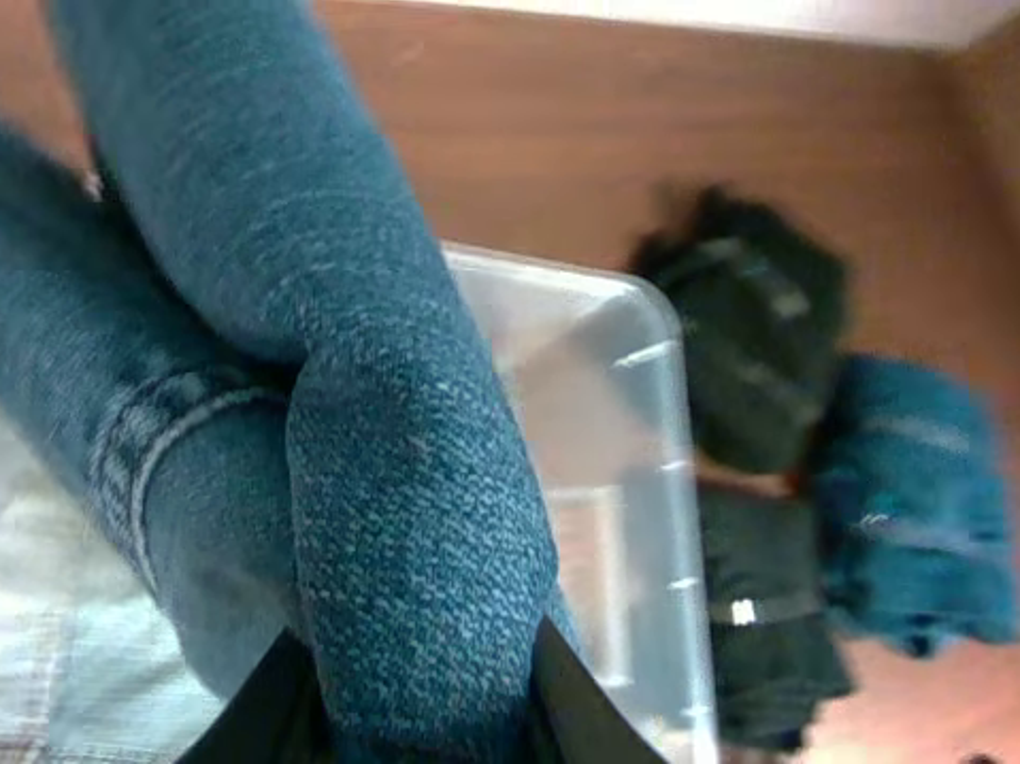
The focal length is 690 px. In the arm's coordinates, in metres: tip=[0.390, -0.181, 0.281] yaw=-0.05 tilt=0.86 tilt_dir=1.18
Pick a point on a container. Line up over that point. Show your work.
Container: at (648, 426)
Where the gripper would land: (419, 626)
Offset right in the image ≈ 0.171 m
Offset up in the image ≈ 0.089 m
Image right, in the arm's axes = (cos(yaw), sin(yaw)) = (cos(-0.05), sin(-0.05)) = (0.999, -0.050)
Image up, in the arm's axes = (-sin(yaw), cos(yaw)) = (0.050, 0.999)
Move = offset right × image right + offset up × image up = 0.171 × (0.999, -0.050) + 0.089 × (0.050, 0.999) = (0.175, 0.080) m
New position = tip + move = (0.390, -0.181) + (0.175, 0.080) = (0.565, -0.101) m
Length of the move = √(0.175² + 0.080²) = 0.192 m
Lined up to begin with (within 0.02 m)? 0.192 ≥ 0.02, so no
